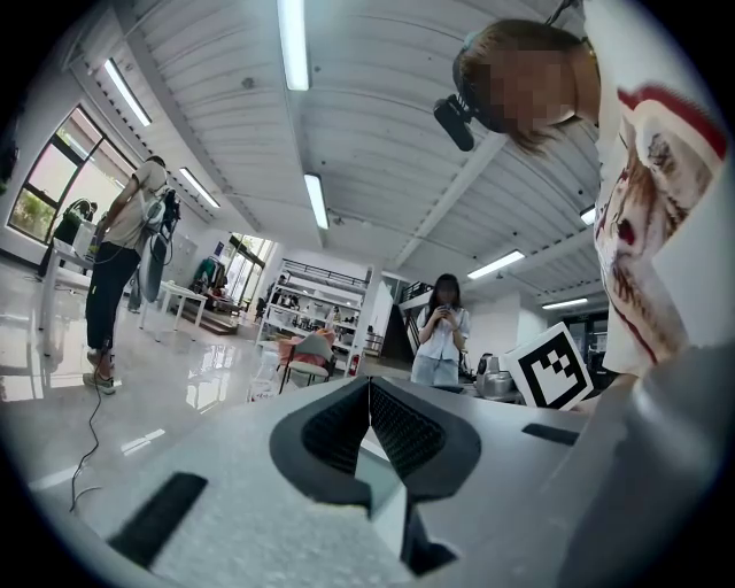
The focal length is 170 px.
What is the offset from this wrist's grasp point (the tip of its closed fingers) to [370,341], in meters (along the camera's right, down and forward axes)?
(0.090, 1.331, 4.685)

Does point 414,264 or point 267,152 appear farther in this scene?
point 414,264

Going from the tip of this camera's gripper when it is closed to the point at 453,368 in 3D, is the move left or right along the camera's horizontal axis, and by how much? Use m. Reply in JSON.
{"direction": "right", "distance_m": 0.659}

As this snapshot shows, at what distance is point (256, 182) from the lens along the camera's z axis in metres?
2.434

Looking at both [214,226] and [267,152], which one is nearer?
[267,152]

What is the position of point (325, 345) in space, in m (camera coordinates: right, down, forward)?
(-0.522, 0.662, 2.109)

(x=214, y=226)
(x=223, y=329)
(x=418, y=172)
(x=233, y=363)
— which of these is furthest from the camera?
(x=214, y=226)

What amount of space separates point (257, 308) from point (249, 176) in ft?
11.425

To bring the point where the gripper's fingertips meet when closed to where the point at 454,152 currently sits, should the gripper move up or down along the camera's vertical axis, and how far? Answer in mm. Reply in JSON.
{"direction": "up", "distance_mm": 1528}

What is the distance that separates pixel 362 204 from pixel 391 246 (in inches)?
50.47

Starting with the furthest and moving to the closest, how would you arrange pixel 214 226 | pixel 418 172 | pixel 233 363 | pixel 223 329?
pixel 214 226 > pixel 223 329 > pixel 233 363 > pixel 418 172

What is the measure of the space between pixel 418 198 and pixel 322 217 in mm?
1501

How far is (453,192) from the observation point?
1754 mm

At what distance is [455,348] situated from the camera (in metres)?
1.247

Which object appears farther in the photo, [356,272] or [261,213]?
[356,272]

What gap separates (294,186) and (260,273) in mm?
3372

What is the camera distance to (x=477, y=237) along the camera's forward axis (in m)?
2.561

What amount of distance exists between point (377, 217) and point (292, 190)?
1.540 m

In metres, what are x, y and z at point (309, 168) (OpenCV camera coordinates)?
(-0.786, -1.711, 2.015)

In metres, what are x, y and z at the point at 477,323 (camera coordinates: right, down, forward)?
(3.377, 0.936, 4.755)

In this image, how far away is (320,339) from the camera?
211.3cm

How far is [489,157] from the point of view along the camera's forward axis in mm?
1146

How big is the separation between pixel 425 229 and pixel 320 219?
1.691 meters

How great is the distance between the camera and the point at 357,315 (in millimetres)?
3840

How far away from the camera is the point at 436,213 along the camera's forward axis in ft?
7.110

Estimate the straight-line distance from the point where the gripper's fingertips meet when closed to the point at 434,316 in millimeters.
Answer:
1317

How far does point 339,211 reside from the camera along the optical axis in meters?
2.937
